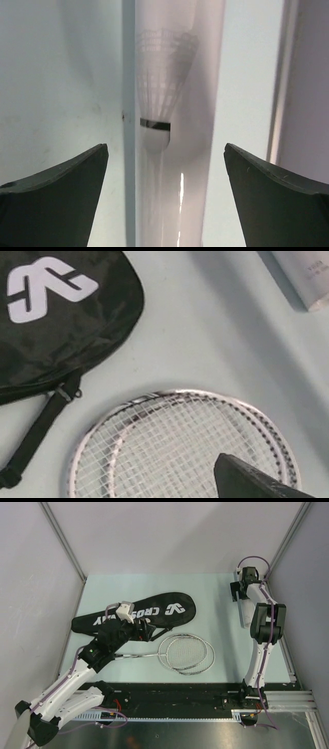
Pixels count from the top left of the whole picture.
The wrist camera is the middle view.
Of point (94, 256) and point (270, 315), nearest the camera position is point (94, 256).
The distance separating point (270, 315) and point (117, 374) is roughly 26.9 centimetres.
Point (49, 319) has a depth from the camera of 42.6 centimetres.
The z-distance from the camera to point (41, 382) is 38.3 centimetres.
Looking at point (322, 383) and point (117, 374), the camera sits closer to point (117, 374).
